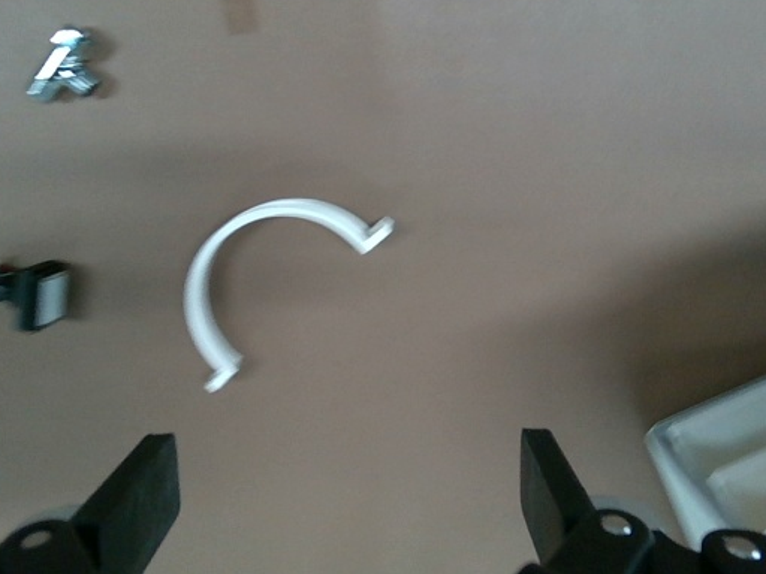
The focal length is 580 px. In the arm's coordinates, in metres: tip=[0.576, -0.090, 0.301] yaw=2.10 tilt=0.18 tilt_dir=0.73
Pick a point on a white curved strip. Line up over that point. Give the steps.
White curved strip: at (332, 217)
Spot straight below the gripper: (360, 201)
Error right in the image ≈ -0.022 m
Error up in the image ≈ -0.010 m
Image right, in the arm's axes = (cos(yaw), sin(yaw)) = (cos(2.10), sin(2.10)) = (-0.505, 0.863)
Image up, in the arm's axes = (-sin(yaw), cos(yaw)) = (-0.863, -0.505)
Move = error right × image right + error up × image up = -0.022 × (-0.505, 0.863) + (-0.010) × (-0.863, -0.505) = (0.020, -0.014) m
Goal = tip + move = (0.576, -0.090) + (0.020, -0.014) = (0.596, -0.104) m
Distance to move = √(0.020² + (-0.014)²) = 0.024 m
Already lined up (within 0.02 m)? 0.024 ≥ 0.02, so no
